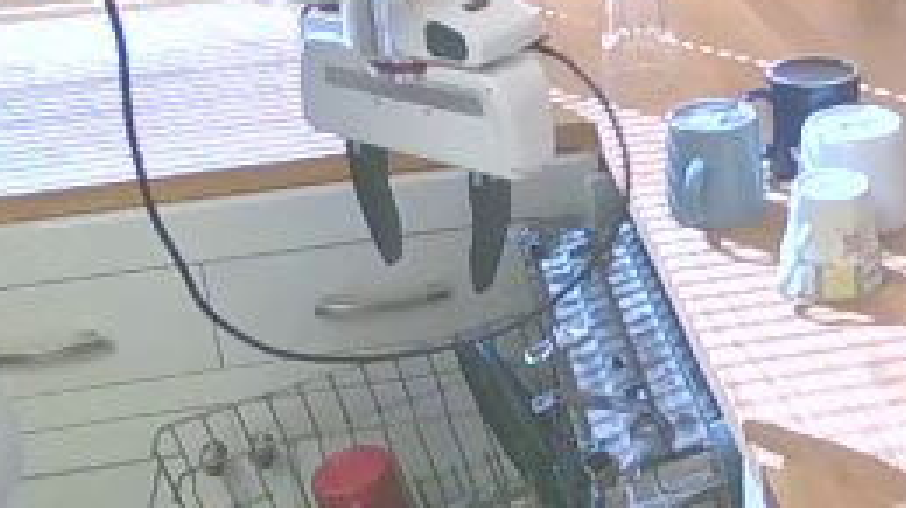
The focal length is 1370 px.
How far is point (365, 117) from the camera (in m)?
0.935
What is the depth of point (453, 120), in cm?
88.9
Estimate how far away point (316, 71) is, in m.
0.947
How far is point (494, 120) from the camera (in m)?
0.867
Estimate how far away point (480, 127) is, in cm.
87.7
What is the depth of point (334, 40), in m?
0.926
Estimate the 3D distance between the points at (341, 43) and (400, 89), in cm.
5.5
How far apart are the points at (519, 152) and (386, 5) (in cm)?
12.4
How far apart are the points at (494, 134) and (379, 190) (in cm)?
13.8
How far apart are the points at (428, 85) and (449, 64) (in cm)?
4.1
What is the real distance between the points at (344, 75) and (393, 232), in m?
0.124
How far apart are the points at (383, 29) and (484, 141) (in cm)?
9.5
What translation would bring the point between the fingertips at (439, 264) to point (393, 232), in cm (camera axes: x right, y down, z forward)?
-3.5, -2.2, 1.3
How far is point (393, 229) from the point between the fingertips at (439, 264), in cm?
4.4
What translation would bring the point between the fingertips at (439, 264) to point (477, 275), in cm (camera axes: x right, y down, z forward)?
3.2, 0.5, -3.5
